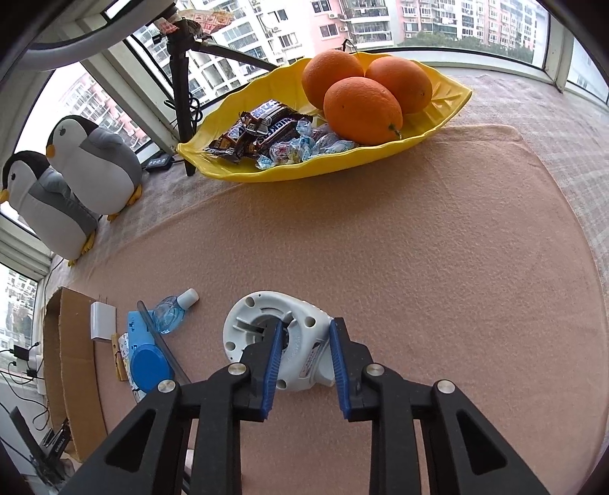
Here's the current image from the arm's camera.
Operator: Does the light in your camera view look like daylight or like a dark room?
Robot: It looks like daylight, coming in through the large windows.
Operator: For this image, determine the depth of the spot at pixel (339, 414). [mm] Number only.
Robot: 134
Operator: Which one's further back, the spot at pixel (289, 358) or the spot near (183, 88)?
Robot: spot near (183, 88)
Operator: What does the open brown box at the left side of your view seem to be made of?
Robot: It seems to be made of cardboard.
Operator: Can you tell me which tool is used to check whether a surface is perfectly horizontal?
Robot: A spirit level
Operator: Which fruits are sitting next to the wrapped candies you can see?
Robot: Three oranges
Operator: Is distance camera to the yellow leaf-shaped tray near (438, 126) smaller than 300mm? Write 1 for yes and 0 for no.
Robot: 1
